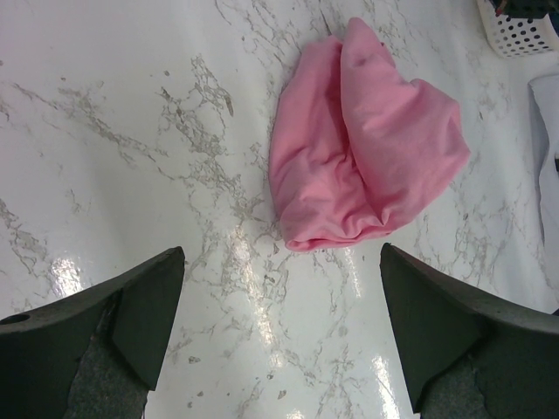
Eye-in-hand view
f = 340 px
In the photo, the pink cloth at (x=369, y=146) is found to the right of the gripper.
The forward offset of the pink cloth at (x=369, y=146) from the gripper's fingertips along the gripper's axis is 16.2 centimetres.
